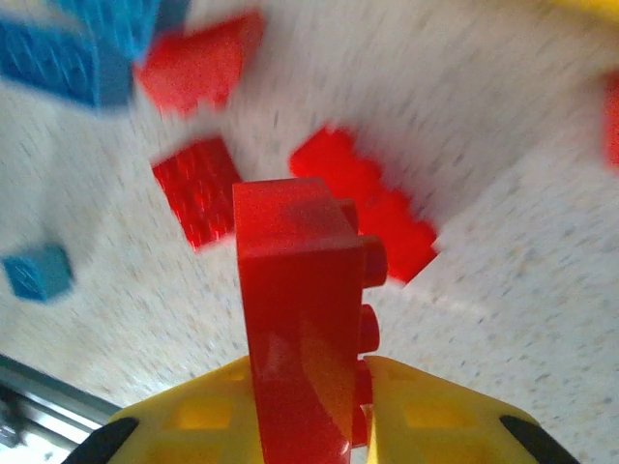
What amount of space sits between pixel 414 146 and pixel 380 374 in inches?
4.09

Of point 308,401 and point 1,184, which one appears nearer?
point 308,401

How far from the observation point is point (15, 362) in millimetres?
328

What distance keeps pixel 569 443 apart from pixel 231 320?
18.1 centimetres

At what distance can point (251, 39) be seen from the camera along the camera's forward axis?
145 mm

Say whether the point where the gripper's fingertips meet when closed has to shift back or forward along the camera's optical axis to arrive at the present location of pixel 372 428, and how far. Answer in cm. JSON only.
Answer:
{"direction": "back", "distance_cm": 2.6}

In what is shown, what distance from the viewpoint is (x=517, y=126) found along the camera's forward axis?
13.9 cm

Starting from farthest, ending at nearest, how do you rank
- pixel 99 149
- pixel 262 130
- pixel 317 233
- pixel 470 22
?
pixel 99 149 → pixel 262 130 → pixel 470 22 → pixel 317 233

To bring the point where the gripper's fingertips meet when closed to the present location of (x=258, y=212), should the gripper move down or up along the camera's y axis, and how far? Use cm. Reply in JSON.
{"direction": "up", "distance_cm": 3.9}

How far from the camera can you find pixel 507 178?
5.76 inches

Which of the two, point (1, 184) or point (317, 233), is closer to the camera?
point (317, 233)

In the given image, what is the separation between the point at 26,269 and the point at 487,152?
27.1 centimetres

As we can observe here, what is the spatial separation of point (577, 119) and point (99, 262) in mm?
263

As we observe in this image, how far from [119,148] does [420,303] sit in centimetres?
17.7

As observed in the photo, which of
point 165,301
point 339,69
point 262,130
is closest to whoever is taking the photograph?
point 339,69

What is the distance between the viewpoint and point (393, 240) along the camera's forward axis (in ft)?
0.451

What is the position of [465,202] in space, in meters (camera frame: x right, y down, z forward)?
(0.063, -0.014, 0.155)

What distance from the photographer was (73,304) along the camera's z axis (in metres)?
0.268

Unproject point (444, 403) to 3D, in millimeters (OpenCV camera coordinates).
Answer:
(25, 31, 69)

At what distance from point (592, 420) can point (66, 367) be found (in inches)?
13.78

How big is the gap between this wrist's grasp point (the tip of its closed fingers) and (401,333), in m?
0.104

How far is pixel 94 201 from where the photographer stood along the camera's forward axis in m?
0.226

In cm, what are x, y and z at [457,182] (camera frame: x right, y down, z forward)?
(6.0, -2.2, 15.3)

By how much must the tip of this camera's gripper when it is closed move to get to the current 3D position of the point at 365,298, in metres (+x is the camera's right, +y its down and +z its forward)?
(0.025, -0.004, 0.094)

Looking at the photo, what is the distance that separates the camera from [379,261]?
6.5cm

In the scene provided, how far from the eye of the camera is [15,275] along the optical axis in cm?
24.3

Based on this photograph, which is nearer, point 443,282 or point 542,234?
point 542,234
